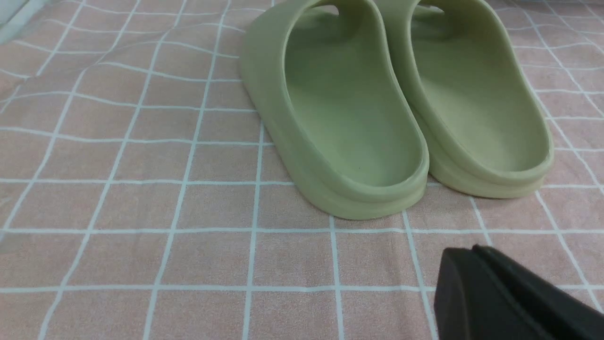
### Which is the closer of the two, the surface at (198,258) or the surface at (475,73)?
The surface at (198,258).

### Who's farther from the camera here, the surface at (383,23) or the surface at (280,208)?
The surface at (383,23).

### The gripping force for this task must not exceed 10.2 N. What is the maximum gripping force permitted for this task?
The maximum permitted gripping force is 10.2 N.

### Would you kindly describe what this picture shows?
Two pale green, rounded objects with raised rims, resembling a pair of slides, lie side by side on a brownish surface with a light grid pattern, while a dark gripper part is visible at the lower right.

### What's the as-the-crow-flies distance from the green slides at (391,104) to the surface at (198,258)? I need it in cm.
16.2 cm.

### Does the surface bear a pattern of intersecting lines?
Yes, it does.

### the depth at the green slides at (391,104)? I need it in cm.
29.4 cm.

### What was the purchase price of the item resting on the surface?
The photo cannot show this.

